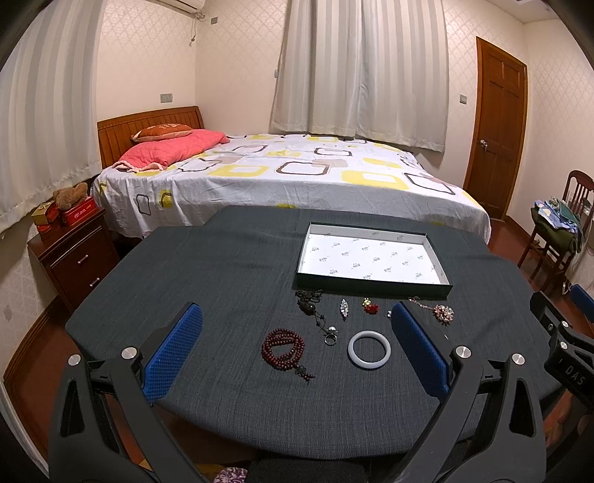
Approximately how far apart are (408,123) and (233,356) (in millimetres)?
2159

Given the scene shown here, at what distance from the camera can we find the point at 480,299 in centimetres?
38.6

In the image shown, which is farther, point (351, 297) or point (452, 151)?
point (452, 151)

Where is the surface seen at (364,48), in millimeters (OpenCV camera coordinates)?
(596, -1701, 1437)

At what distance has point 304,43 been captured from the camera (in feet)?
4.930

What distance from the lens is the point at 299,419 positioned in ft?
0.745

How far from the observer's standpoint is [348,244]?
1.877 ft

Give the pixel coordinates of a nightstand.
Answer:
(74,249)

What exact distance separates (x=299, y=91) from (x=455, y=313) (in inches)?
81.76

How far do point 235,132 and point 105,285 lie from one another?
2.112 m

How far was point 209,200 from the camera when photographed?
0.866 meters

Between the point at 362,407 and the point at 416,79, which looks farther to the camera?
the point at 416,79

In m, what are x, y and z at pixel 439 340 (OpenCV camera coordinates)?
(0.056, 0.040, 0.072)

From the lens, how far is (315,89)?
169.9 cm

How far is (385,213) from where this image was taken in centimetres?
76.8

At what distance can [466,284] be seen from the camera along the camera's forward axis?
43.0cm

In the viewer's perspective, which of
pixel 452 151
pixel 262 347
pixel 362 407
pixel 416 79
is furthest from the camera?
pixel 452 151

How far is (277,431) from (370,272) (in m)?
0.367
